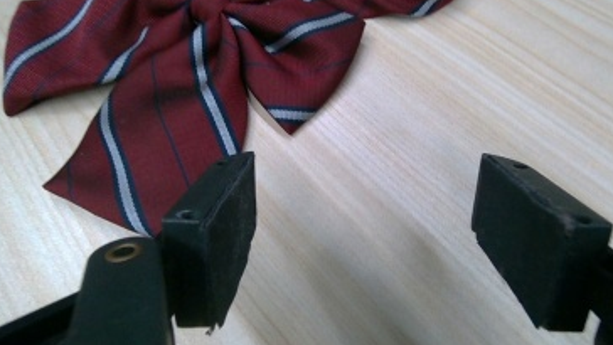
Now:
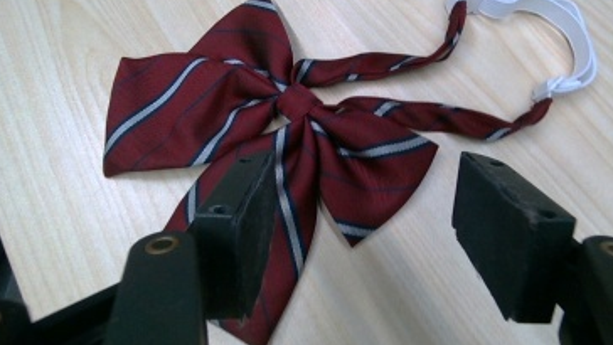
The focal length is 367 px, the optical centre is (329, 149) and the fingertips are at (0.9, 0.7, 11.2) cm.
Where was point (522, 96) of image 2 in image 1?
out of view
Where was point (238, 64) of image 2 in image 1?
out of view
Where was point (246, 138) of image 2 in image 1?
[160, 47]
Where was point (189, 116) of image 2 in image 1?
[96, 35]
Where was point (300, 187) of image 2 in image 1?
[225, 81]
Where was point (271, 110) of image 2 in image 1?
[186, 16]
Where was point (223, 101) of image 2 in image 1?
[134, 21]
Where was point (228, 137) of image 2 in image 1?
[140, 50]
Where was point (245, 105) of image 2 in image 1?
[158, 20]
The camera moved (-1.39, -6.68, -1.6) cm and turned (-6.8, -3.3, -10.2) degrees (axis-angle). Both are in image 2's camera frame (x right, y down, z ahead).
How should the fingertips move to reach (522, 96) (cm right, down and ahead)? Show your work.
Match in image 1: out of view, so can't triangulate
Estimated depth ≈ 18.2 cm
Right of the camera = (x − centre x) × depth / focal length = (522 − 329) × 18.2 / 367 = 9.6 cm
Down from the camera = (y − centre y) × depth / focal length = (96 − 149) × 18.2 / 367 = -2.6 cm
Offset = (right, down, depth) − fingertips = (9.6, -2.6, 18.2) − (0.9, 0.7, 11.2) = (8.7, -3.3, 7.0) cm
Between the fingers? no
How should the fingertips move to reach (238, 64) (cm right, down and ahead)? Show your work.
Match in image 1: out of view, so can't triangulate
Estimated depth ≈ 17.6 cm
Right of the camera = (x − centre x) × depth / focal length = (238 − 329) × 17.6 / 367 = -4.4 cm
Down from the camera = (y − centre y) × depth / focal length = (64 − 149) × 17.6 / 367 = -4.1 cm
Offset = (right, down, depth) − fingertips = (-4.4, -4.1, 17.6) − (0.9, 0.7, 11.2) = (-5.3, -4.8, 6.4) cm
Between the fingers? no
